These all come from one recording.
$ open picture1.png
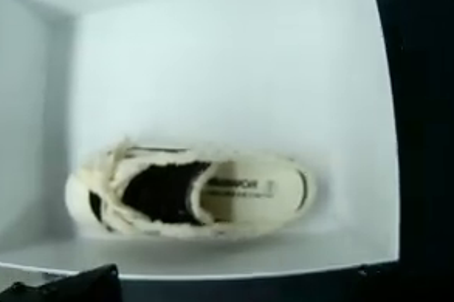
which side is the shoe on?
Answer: Left.
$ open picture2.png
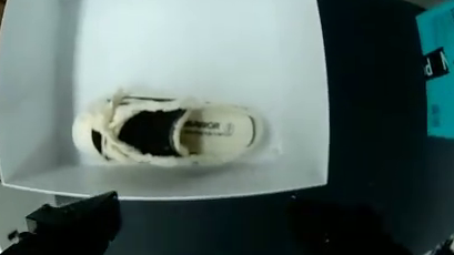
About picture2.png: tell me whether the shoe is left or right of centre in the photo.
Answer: Left.
